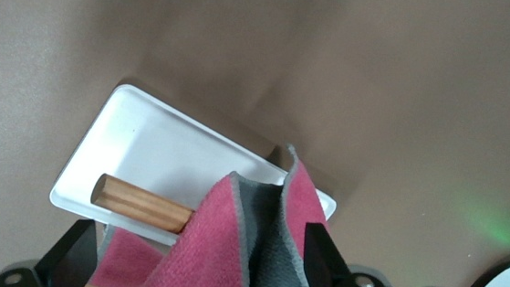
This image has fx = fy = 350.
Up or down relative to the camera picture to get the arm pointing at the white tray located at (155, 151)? up
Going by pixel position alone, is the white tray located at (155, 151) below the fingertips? no
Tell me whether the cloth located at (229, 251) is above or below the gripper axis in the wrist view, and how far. down 0.6 cm
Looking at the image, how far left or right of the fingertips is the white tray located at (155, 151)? left 4.1 cm
